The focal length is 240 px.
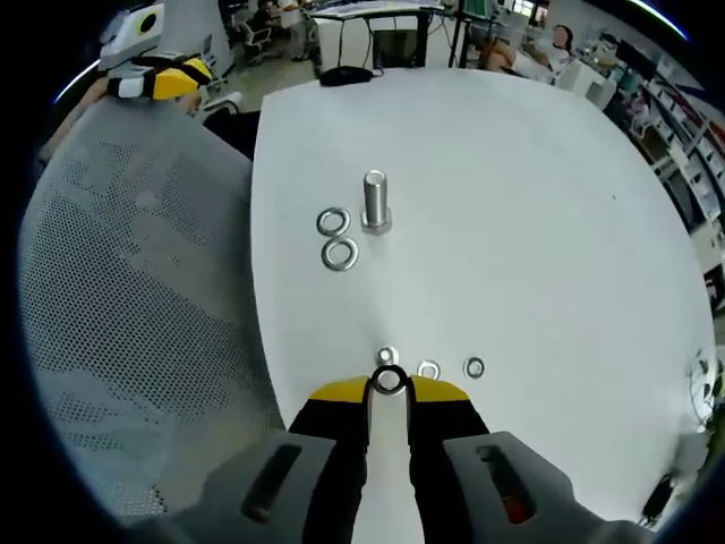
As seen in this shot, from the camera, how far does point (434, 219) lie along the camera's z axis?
0.816 ft

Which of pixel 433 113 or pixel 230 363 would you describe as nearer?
pixel 230 363

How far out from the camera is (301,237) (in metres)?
0.242

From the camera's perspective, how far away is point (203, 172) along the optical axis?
21.4cm

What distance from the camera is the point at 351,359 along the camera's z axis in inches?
7.73

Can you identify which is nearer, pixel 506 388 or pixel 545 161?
pixel 506 388

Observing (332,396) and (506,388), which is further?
(506,388)

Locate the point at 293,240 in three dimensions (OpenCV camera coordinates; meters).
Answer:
(-0.090, -0.034, 0.241)

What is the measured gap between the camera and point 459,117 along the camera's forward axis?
33.2 cm

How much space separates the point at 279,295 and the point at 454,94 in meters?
0.478

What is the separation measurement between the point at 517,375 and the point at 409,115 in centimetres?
39.1

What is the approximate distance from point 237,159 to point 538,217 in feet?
1.382

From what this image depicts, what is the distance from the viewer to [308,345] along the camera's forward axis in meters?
0.201

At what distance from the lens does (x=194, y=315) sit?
0.567 ft

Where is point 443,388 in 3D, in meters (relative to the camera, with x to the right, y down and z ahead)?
(0.027, 0.049, 0.091)

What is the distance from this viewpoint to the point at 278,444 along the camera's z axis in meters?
0.052

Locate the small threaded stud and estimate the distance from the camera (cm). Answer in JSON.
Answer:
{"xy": [386, 357], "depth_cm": 19.6}

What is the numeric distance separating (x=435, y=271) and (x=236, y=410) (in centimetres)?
24.1

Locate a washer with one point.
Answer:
(389,381)
